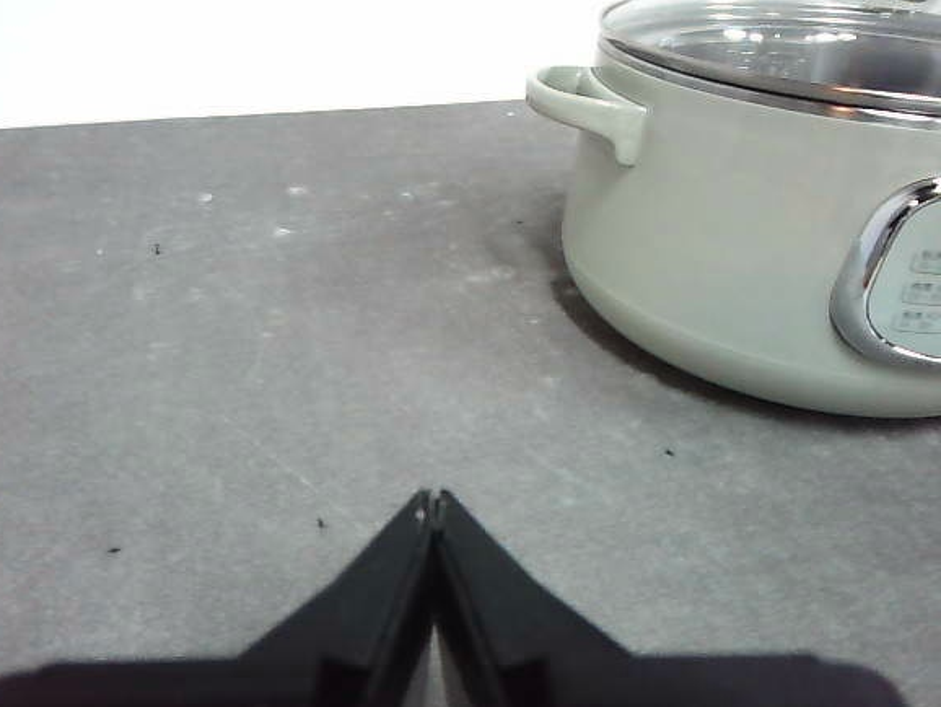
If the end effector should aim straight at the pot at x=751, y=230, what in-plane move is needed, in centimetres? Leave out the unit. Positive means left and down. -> -12.2, -2.1
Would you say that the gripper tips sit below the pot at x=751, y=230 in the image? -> yes
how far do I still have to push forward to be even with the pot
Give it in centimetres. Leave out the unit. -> 17.0
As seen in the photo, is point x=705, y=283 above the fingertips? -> yes
